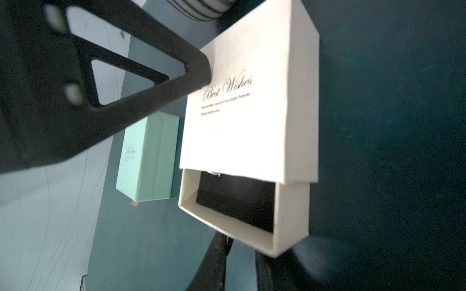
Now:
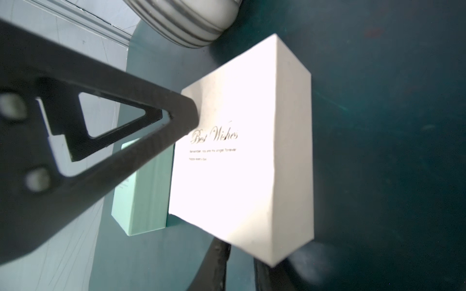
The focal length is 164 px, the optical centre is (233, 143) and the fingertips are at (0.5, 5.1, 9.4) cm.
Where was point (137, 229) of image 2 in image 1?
[143, 196]
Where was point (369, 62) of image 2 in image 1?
[373, 19]
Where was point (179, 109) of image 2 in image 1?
[195, 61]
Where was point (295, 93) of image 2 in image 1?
[305, 47]
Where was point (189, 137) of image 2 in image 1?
[202, 95]
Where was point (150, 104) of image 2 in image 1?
[169, 50]
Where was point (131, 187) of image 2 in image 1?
[138, 157]
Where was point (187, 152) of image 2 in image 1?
[199, 109]
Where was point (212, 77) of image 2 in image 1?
[225, 35]
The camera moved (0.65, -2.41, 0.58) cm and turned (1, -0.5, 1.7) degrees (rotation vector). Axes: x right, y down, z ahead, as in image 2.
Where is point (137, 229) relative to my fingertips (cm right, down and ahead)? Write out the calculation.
Match in image 1: (143, 196)
Lens distortion: small
Corrected for the turn = (143, 196) rotated by (-1, 0.5, -1.7) degrees = (146, 202)
Parallax in y = 202 - 229 = -27 px
Pixels from centre = 202 - 143 = 59 px
Depth = (focal length * move down - pixels from centre * move ahead) / parallax = (164 * (-2.41) - 59 * 0.58) / (-27) = (-395.24 - 34.22) / (-27) = -429.46 / (-27) = 15.9 cm
Right of the camera: about -9.4 cm
Down from the camera: about 7.8 cm
From the fingertips = (right, down, depth) - fingertips = (-9.4, 7.8, 15.9) - (0.5, 5.1, 9.4) = (-9.9, 2.7, 6.5) cm
Between the fingers? no
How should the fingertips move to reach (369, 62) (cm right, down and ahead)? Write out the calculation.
Match in image 1: (373, 19)
Lens distortion: small
Corrected for the turn = (373, 19) rotated by (-1, 0.5, -1.7) degrees = (370, 18)
Parallax in y = 18 - 62 = -44 px
Pixels from centre = 18 - 143 = -125 px
Depth = (focal length * move down - pixels from centre * move ahead) / parallax = (164 * (-2.41) - (-125) * 0.58) / (-44) = (-395.24 - (-72.5)) / (-44) = -322.74 / (-44) = 7.3 cm
Right of the camera: about 6.1 cm
Down from the camera: about -3.4 cm
From the fingertips = (right, down, depth) - fingertips = (6.1, -3.4, 7.3) - (0.5, 5.1, 9.4) = (5.6, -8.5, -2.1) cm
Between the fingers? no
